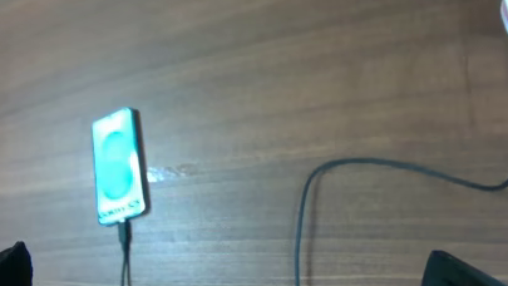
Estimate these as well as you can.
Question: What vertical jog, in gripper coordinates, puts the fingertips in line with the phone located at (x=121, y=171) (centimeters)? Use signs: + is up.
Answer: -20.4

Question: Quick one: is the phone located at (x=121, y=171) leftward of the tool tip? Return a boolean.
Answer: true

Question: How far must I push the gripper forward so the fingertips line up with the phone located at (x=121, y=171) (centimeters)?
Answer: 37.5

